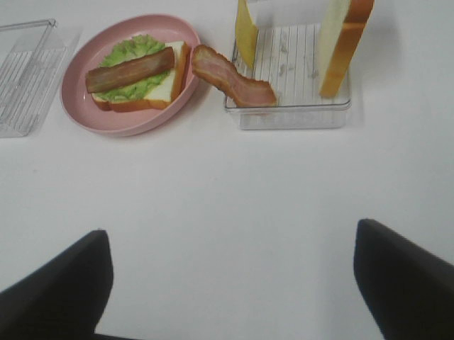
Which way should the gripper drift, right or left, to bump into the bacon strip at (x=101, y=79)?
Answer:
left
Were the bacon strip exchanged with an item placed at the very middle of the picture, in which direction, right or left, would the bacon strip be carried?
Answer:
right
